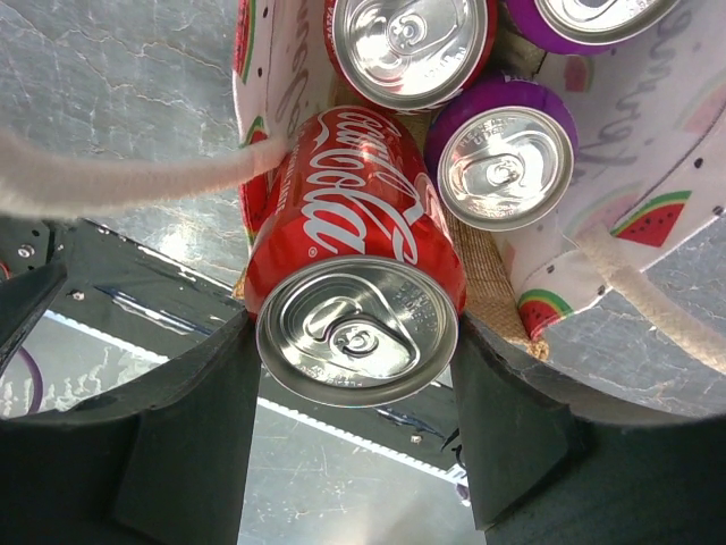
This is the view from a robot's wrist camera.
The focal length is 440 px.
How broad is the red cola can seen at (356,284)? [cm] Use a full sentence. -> Width-wise, the red cola can seen at (356,284) comes in at 6.2 cm.
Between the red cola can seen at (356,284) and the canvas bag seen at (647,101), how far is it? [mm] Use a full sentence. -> The straight-line distance between the canvas bag seen at (647,101) and the red cola can seen at (356,284) is 166 mm.
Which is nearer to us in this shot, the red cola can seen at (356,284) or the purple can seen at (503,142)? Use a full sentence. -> Comparing the red cola can seen at (356,284) and the purple can seen at (503,142), the smaller distance from the camera belongs to the red cola can.
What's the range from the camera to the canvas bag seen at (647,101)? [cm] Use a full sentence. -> The canvas bag seen at (647,101) has a depth from the camera of 19.2 cm.
